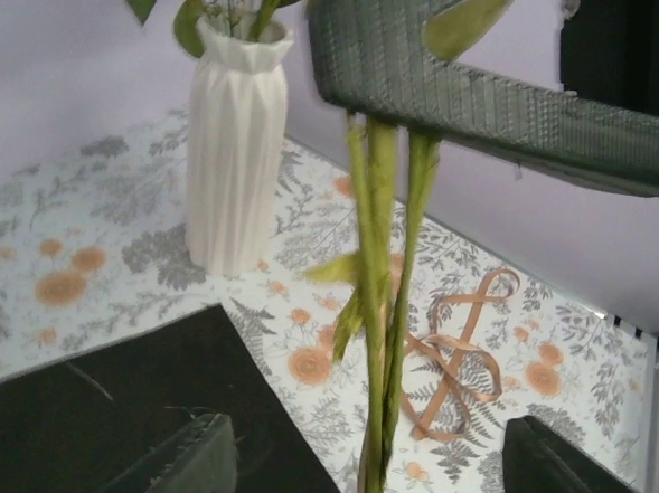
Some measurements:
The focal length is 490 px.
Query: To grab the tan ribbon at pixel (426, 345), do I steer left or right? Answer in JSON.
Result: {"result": "right"}
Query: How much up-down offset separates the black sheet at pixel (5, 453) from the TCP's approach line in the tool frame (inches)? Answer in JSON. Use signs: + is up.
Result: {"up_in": -7.5}
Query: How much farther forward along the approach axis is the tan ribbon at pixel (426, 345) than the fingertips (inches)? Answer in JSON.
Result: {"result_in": 13.9}
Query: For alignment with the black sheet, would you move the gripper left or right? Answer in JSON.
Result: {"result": "left"}
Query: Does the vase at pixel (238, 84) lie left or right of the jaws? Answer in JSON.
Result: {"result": "left"}
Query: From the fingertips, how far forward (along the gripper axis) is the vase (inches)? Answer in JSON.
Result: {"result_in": 12.2}
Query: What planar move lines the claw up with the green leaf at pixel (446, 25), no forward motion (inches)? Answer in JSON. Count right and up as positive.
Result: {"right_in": 0.4, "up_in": 2.9}
